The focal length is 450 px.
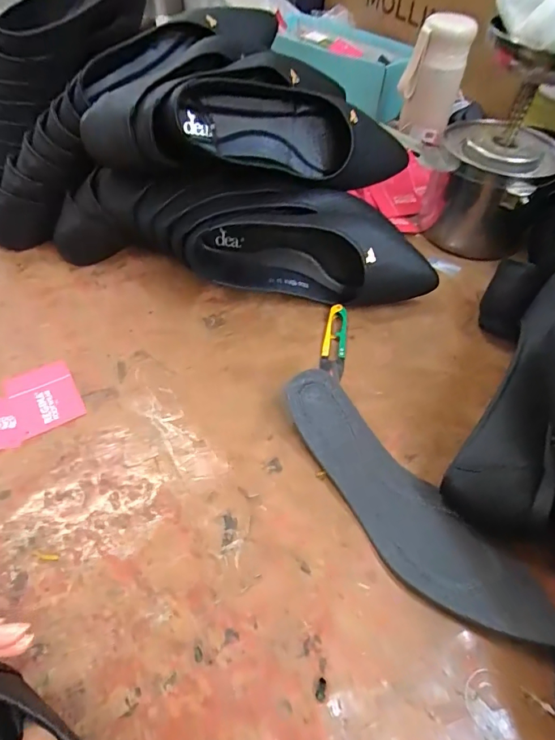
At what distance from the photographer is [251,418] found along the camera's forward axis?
0.406 meters

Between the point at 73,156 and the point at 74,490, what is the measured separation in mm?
329

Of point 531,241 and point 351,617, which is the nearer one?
point 351,617

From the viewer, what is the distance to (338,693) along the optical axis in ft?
0.905

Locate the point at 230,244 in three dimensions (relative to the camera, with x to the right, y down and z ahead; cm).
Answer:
(-5.0, -13.4, 47.9)

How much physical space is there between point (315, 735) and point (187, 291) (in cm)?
40.7

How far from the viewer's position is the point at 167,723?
0.866ft

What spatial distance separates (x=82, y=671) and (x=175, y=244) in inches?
14.13

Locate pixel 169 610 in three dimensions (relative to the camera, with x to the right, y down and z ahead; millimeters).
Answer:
(-72, 162, 302)

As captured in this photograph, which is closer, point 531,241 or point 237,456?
point 237,456

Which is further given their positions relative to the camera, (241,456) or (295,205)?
(295,205)

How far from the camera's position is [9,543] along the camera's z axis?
330 mm

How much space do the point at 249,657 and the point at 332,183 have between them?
1.367 ft

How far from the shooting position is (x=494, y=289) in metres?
0.454

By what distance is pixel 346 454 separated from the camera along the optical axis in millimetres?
372

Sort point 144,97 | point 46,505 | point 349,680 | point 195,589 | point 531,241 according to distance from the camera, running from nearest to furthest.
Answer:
1. point 349,680
2. point 195,589
3. point 46,505
4. point 144,97
5. point 531,241

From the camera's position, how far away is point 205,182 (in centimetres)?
44.1

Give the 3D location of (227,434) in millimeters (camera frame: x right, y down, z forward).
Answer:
(-44, 56, 394)

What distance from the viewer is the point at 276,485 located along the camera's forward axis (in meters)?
0.364

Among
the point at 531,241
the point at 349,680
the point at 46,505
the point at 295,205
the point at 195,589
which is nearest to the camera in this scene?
the point at 349,680

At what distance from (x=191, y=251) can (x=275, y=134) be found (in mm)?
151

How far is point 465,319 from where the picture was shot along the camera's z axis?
47.9cm
